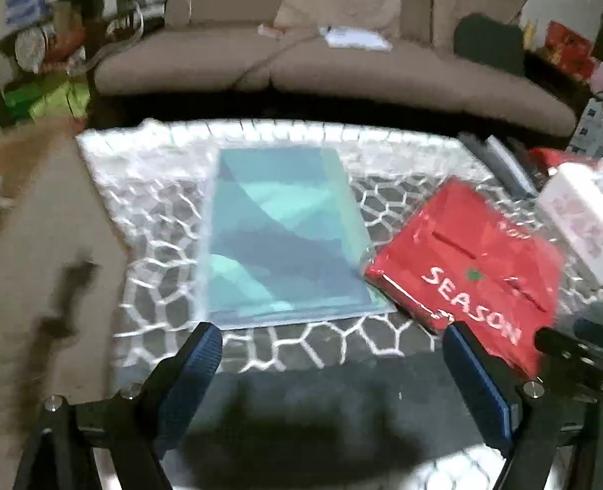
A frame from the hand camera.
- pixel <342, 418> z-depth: 19.3 cm
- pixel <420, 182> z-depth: 37.5 cm
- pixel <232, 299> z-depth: 24.9 cm
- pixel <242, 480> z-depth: 16.0 cm
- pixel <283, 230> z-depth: 29.8 cm
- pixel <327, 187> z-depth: 34.4 cm
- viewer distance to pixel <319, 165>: 37.1 cm
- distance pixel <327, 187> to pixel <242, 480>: 29.5 cm
